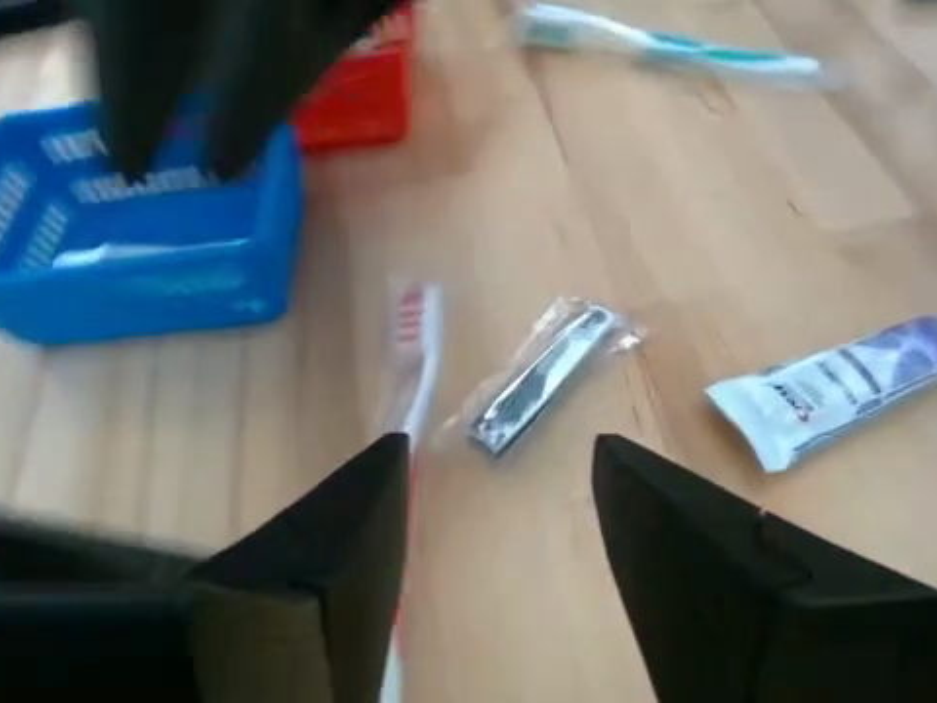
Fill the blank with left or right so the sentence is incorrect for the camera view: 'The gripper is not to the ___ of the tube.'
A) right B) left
B

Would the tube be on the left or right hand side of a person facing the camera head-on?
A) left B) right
A

